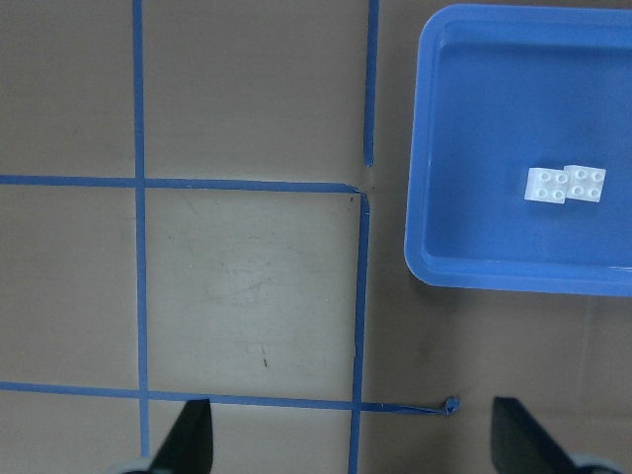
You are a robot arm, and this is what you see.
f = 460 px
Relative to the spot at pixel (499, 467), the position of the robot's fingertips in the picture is higher.
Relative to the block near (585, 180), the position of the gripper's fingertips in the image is lower.
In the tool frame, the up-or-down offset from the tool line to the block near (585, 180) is 8 cm up.
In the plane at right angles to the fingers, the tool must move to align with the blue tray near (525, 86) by 19 cm to the right and 18 cm up.
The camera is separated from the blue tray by 46 cm.
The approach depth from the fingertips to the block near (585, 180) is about 29 cm.
